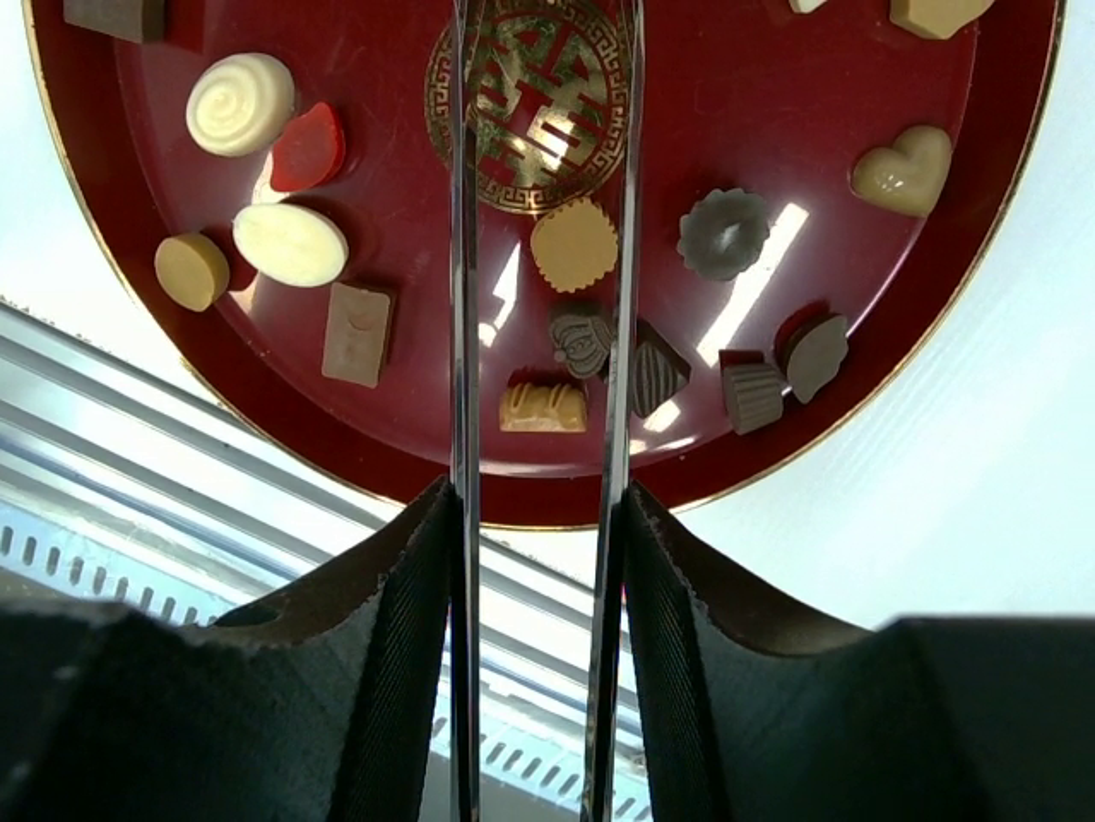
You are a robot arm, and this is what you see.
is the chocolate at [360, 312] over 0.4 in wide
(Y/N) Y
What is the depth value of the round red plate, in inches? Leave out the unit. 8.4
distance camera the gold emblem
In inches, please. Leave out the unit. 8.5
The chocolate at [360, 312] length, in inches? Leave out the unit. 1.4
